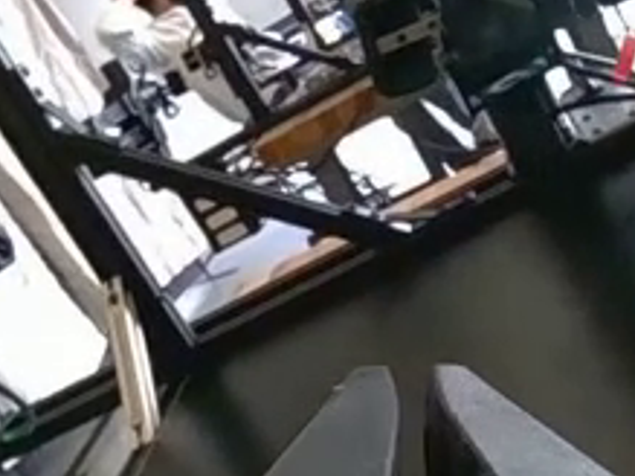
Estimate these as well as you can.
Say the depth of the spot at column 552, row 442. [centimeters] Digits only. 8.3
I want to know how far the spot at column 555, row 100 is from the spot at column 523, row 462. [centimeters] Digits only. 74.1
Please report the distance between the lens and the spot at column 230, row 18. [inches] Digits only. 90.3
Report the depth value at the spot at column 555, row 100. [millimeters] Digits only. 784
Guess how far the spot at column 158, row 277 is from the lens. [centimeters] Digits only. 83.6
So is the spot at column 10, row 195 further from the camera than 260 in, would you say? no
